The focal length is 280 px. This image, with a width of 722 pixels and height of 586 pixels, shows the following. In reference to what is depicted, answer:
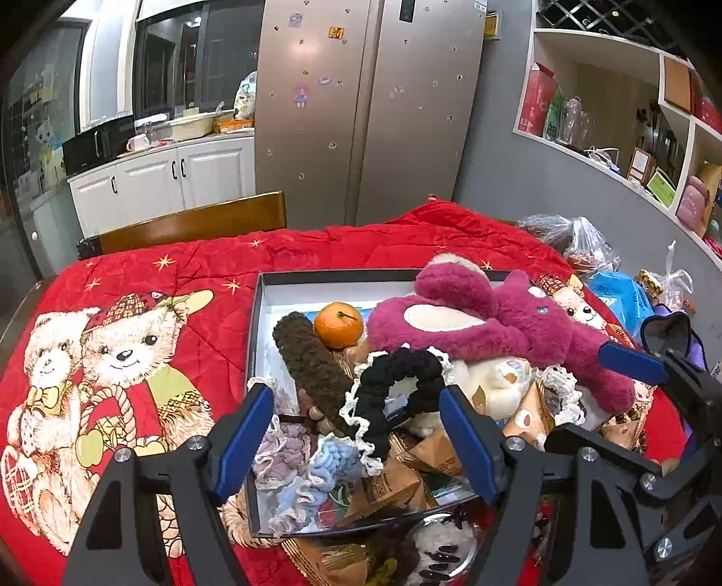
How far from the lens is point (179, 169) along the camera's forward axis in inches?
45.24

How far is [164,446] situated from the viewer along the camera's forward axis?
0.147m

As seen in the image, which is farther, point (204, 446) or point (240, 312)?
point (240, 312)

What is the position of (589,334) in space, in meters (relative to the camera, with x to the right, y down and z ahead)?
(0.190, 0.019, 0.165)

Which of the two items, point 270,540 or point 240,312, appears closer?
point 270,540

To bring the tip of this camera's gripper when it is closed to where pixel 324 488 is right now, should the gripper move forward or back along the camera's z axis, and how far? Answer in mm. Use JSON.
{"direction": "back", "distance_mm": 30}

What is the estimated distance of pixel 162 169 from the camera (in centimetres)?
110.9

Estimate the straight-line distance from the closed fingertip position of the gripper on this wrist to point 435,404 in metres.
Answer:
0.042

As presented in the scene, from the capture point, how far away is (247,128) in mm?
1193

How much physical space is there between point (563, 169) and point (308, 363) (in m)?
0.985

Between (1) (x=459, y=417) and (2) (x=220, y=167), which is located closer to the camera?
(1) (x=459, y=417)

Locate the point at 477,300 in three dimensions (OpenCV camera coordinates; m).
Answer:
(0.085, -0.007, 0.179)

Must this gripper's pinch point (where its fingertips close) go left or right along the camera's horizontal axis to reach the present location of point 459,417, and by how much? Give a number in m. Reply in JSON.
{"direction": "right", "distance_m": 0.039}

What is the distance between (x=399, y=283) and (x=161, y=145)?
5.381 ft

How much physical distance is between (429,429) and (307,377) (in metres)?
0.082

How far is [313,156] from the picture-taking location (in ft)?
3.185

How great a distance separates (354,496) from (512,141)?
1.204 m

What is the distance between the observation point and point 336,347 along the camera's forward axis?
0.217 meters

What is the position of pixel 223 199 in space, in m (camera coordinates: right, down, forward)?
(-0.753, -0.637, 1.361)

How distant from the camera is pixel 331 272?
0.846 ft

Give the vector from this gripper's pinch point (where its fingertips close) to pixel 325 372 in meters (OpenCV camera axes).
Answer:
(-0.018, 0.004, 0.038)

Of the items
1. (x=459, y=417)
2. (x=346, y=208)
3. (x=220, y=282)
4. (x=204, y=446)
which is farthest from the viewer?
(x=346, y=208)

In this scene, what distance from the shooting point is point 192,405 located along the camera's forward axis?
0.585 ft

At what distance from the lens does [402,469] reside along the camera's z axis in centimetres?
12.3

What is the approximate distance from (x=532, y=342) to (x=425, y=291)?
9.0cm

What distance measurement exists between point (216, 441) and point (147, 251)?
0.381m

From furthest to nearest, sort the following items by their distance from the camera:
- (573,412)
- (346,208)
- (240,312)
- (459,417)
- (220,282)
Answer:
(346,208) → (220,282) → (240,312) → (573,412) → (459,417)
